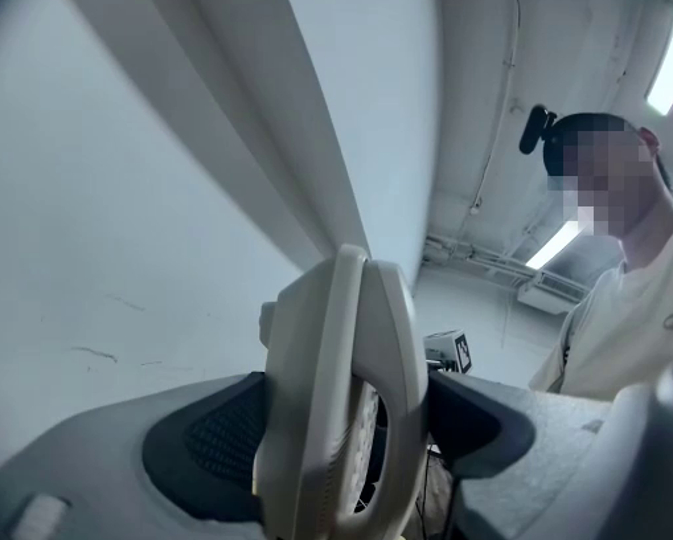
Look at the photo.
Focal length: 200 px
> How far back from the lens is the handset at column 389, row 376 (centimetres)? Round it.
approximately 6 cm
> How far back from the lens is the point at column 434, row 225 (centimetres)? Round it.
approximately 276 cm
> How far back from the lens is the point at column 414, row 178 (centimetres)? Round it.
approximately 100 cm
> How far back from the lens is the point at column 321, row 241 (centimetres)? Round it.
approximately 70 cm
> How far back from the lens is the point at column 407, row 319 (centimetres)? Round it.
approximately 7 cm
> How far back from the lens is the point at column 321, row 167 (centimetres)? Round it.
approximately 41 cm
